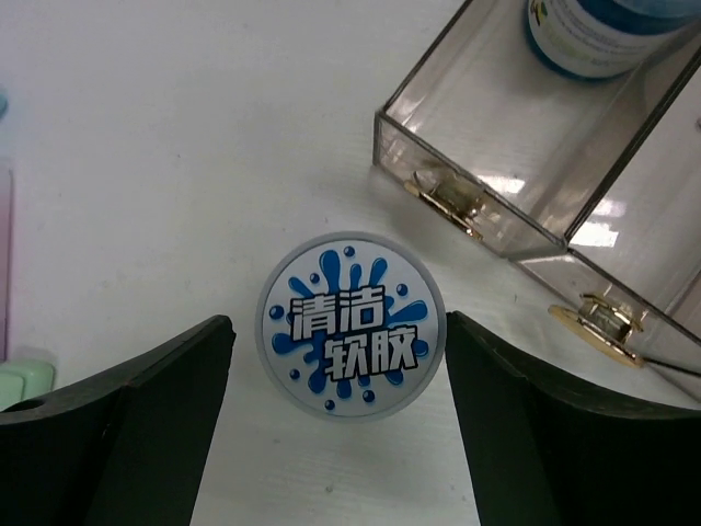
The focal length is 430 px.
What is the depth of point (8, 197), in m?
0.214
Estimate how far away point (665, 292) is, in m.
0.207
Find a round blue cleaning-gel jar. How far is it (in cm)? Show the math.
Location: (585, 38)
Opposite edges: (528, 39), (668, 39)
Size in pixels = 668 - 528 = 140 px
Real size: about 5.7 cm
Depth = focal length * real size / size in pixels = 430 * 5.7 / 140 = 17.5 cm
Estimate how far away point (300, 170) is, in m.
0.215
